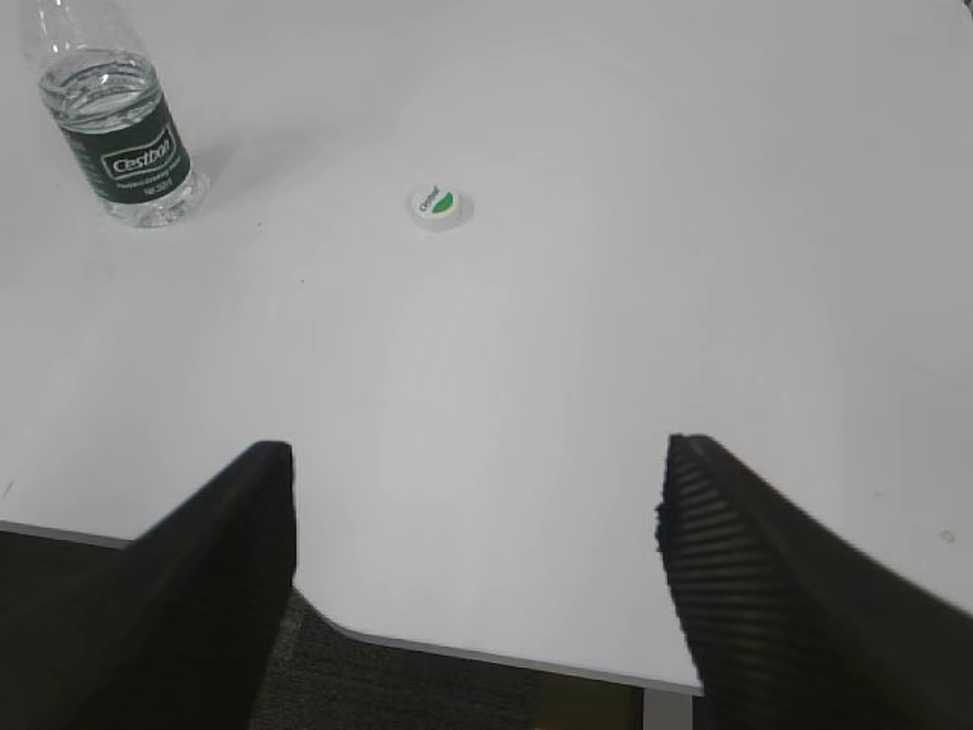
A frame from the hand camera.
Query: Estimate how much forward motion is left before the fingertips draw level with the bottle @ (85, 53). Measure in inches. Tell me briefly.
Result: 11.4 in forward.
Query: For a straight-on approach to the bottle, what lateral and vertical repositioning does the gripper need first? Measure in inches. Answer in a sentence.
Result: It needs 7.2 in to the left and 1.9 in up.
